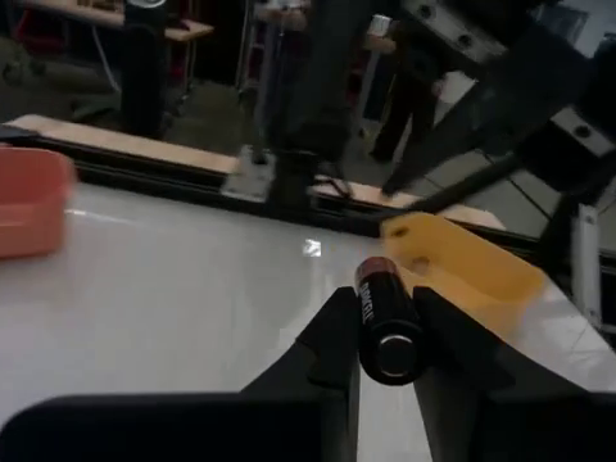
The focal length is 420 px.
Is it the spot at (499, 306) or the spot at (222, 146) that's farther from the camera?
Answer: spot at (222, 146)
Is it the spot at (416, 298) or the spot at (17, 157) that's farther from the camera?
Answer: spot at (17, 157)
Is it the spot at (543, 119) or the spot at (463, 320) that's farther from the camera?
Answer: spot at (543, 119)
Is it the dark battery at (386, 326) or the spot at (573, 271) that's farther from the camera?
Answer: spot at (573, 271)
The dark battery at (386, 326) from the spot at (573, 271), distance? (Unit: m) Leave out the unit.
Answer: 0.53
